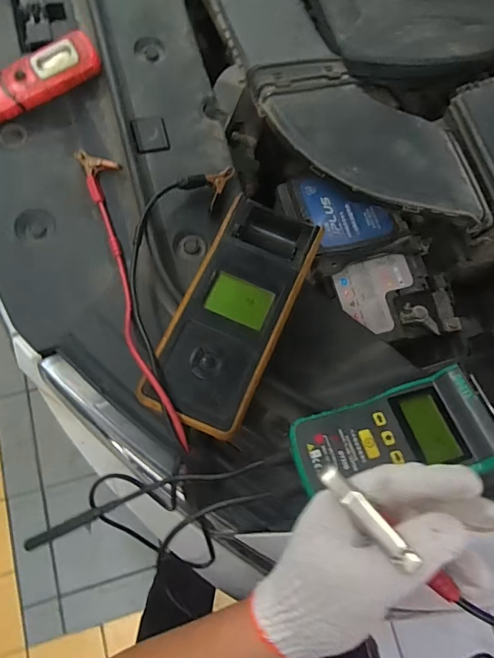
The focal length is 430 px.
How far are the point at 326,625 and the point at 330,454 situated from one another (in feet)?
0.462

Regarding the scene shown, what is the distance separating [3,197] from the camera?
1.728ft

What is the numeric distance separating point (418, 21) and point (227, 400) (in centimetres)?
65.7

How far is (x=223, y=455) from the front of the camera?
1.399ft

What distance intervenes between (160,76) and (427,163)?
0.367 metres

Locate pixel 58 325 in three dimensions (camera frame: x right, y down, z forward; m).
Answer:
(-0.219, -0.005, 0.503)

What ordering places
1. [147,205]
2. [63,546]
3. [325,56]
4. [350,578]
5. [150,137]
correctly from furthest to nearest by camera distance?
[63,546]
[325,56]
[150,137]
[147,205]
[350,578]

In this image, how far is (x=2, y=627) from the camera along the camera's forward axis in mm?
1313

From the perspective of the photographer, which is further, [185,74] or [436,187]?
[185,74]

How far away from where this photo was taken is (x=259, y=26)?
2.071 feet

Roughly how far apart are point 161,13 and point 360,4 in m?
0.310

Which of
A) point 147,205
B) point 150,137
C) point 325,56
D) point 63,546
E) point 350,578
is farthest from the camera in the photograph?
point 63,546

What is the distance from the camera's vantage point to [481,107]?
0.588 metres

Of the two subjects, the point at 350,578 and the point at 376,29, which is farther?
the point at 376,29

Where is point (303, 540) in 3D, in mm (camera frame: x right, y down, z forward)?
(35, 131, 269)

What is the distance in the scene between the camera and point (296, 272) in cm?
43.9

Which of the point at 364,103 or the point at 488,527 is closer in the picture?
the point at 488,527

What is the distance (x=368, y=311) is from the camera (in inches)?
23.05

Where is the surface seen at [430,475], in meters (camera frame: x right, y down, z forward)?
(0.103, 0.083, 0.243)

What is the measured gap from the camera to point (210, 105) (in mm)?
595

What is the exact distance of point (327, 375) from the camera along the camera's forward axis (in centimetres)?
47.3

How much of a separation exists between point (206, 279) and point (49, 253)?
0.219 m

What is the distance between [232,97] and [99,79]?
0.175m
